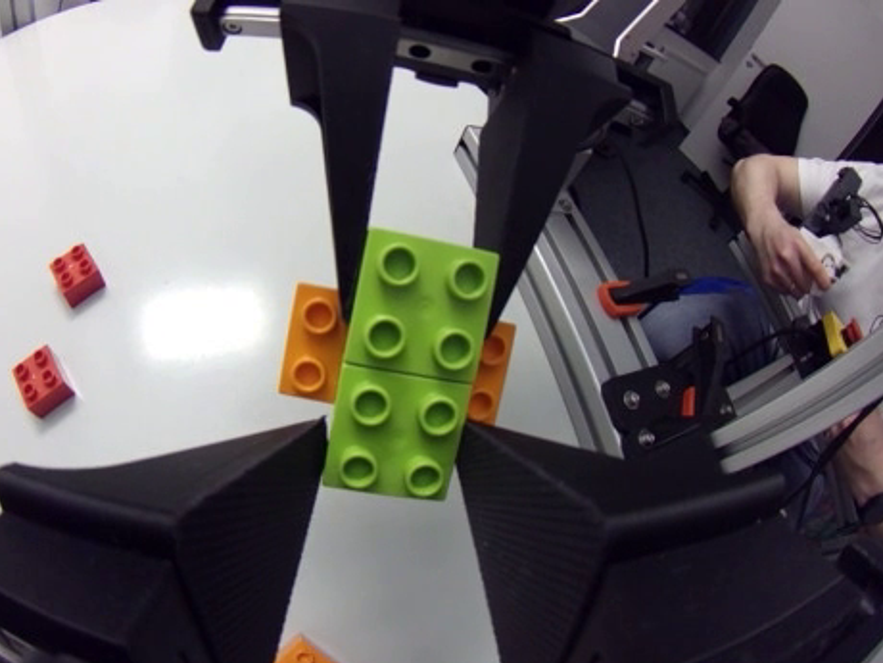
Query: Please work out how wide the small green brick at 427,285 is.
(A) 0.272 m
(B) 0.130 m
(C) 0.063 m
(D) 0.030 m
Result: D
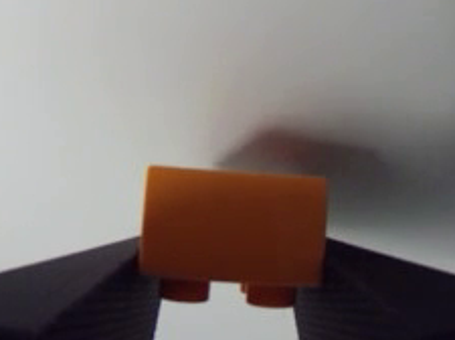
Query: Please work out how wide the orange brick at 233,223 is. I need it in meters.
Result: 0.019 m
